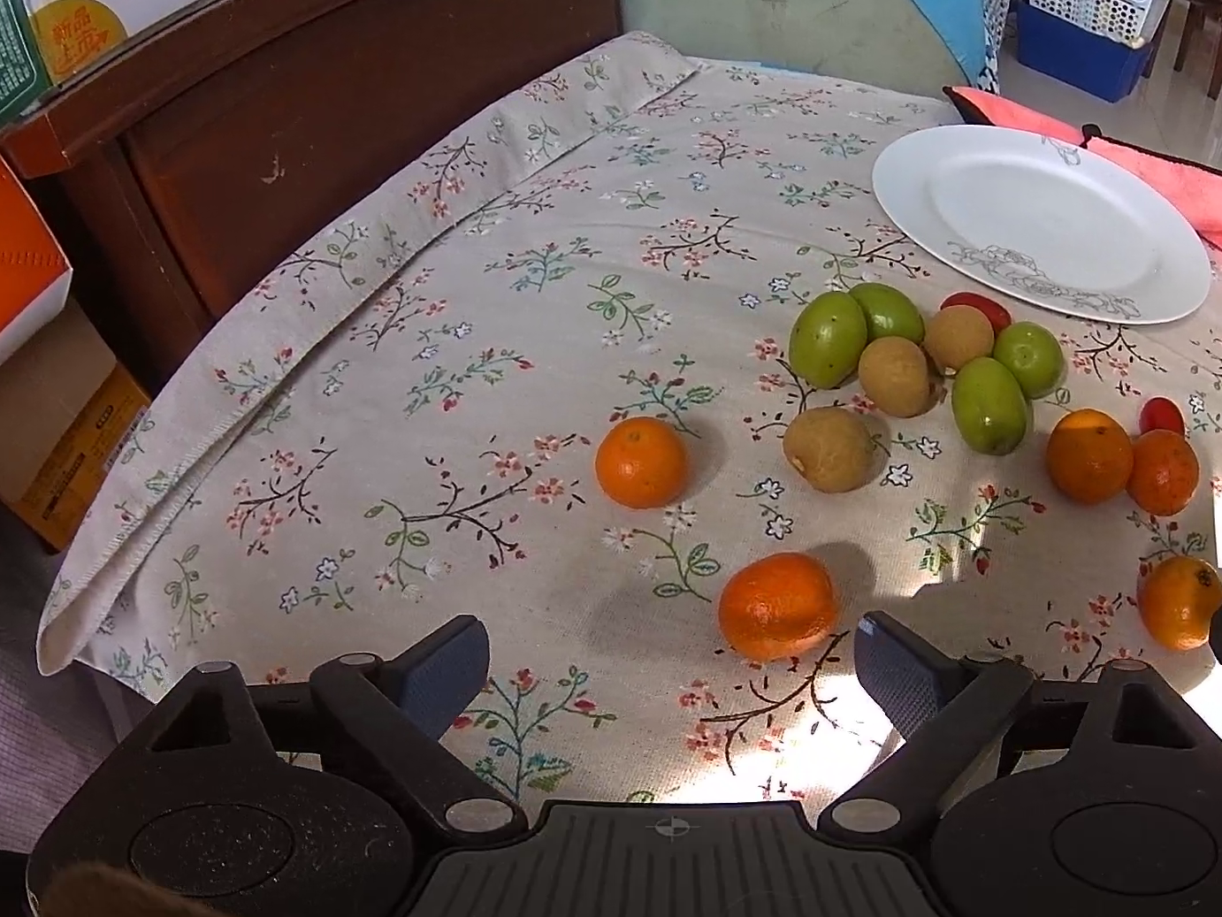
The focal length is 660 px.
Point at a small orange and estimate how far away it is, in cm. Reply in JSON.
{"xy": [774, 605], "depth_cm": 16.5}
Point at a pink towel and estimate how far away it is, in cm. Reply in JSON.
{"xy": [1206, 194], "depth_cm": 29.3}
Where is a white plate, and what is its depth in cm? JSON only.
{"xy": [1039, 218], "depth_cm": 31.3}
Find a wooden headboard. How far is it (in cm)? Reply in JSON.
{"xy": [210, 150], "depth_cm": 22.5}
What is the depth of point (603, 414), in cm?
24.7
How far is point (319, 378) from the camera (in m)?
0.274
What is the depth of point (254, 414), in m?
0.259
